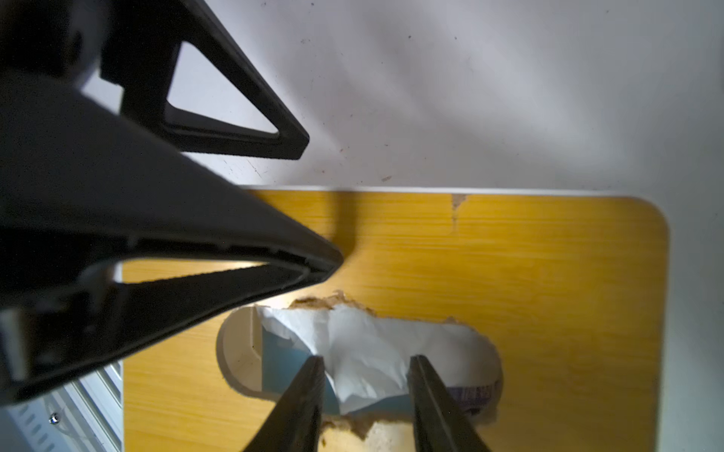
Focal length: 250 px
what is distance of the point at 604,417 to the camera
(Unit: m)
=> 0.085
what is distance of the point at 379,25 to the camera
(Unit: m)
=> 0.181
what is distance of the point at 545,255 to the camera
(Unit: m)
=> 0.085
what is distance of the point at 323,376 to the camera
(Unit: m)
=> 0.099
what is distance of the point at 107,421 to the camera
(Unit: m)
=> 0.235
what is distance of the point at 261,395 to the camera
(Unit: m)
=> 0.107
